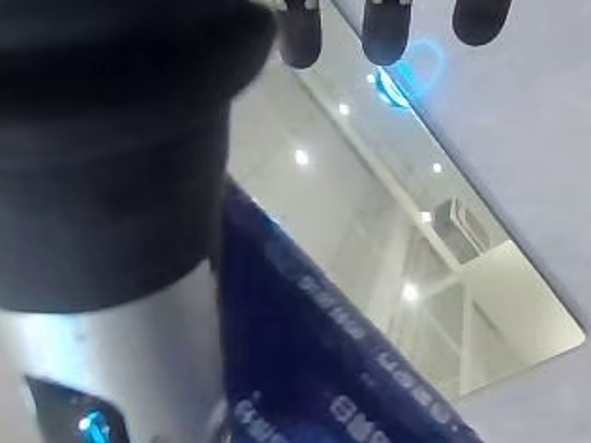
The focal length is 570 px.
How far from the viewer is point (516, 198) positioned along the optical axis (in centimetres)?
51.8

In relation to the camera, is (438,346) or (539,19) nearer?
(539,19)

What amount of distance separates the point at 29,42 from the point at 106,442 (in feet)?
0.157

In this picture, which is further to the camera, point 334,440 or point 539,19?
point 539,19

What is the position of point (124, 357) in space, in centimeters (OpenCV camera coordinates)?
(-2.0, 1.6, 6.6)

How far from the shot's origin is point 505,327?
573 millimetres

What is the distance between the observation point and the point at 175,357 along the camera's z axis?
7.1 cm

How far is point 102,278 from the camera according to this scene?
6.1 centimetres

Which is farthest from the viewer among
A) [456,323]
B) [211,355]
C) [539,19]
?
[456,323]

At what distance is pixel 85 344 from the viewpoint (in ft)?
0.209

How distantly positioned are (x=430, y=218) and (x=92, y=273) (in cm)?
50.8

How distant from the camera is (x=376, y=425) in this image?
0.362 ft

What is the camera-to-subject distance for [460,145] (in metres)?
0.511

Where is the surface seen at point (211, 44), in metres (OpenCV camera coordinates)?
(-0.009, -0.018, 0.057)

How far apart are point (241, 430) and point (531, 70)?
1.490 feet

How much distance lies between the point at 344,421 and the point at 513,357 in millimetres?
536

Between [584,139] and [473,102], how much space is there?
0.322ft

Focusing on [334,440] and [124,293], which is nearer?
[124,293]

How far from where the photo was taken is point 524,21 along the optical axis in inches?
17.98

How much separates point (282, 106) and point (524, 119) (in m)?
0.217

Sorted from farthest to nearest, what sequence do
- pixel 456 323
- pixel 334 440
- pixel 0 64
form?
1. pixel 456 323
2. pixel 334 440
3. pixel 0 64

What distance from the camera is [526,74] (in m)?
0.474

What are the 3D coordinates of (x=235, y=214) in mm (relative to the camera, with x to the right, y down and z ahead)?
(-10, -1, 98)
